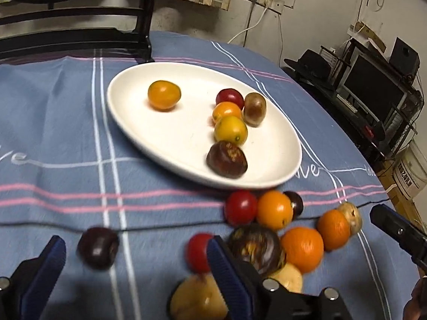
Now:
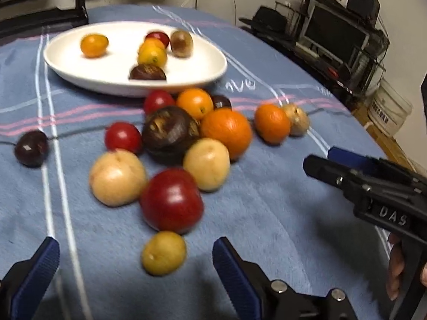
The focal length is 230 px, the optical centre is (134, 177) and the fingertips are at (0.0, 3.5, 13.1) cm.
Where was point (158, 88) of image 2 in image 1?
[243, 188]
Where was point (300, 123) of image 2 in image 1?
[354, 227]
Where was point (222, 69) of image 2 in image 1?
[299, 161]
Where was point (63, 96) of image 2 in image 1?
[130, 166]
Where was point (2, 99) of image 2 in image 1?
[51, 148]
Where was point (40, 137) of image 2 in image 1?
[112, 239]
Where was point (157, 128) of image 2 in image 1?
[249, 254]
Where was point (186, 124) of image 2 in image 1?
[275, 252]
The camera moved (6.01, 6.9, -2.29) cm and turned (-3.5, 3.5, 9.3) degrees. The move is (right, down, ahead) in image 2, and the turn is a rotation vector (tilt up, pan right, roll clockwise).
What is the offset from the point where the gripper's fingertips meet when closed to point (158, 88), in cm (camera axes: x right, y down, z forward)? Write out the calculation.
In image 1: (243, 188)
Lens distortion: too large to triangulate
Depth ≈ 20.9 cm
Right of the camera ≈ 2.2 cm
Down from the camera ≈ -8.5 cm
From the fingertips = (right, down, depth) - fingertips = (2.2, -8.5, 20.9) - (0.0, 3.5, 13.1) = (2.2, -12.0, 7.8) cm
Between the fingers? no
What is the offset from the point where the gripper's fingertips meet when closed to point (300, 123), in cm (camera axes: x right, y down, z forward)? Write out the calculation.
In image 1: (354, 227)
Lens distortion: too large to triangulate
Depth ≈ 21.2 cm
Right of the camera ≈ 19.3 cm
Down from the camera ≈ -6.2 cm
From the fingertips = (right, down, depth) - fingertips = (19.3, -6.2, 21.2) - (0.0, 3.5, 13.1) = (19.3, -9.7, 8.1) cm
Between the fingers? no
